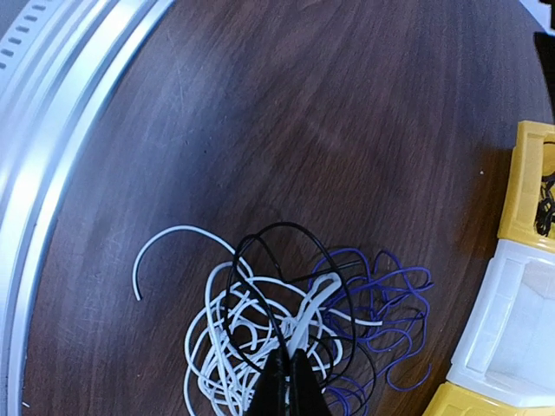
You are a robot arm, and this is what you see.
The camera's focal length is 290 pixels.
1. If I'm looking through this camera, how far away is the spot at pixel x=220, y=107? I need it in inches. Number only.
6.8
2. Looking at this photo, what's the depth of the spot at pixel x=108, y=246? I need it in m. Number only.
0.153
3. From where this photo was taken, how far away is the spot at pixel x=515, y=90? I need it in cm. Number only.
25.2
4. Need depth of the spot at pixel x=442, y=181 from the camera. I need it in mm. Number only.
211
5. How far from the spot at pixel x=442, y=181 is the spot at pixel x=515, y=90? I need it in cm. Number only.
19.2
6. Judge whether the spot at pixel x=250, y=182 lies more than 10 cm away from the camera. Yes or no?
Yes
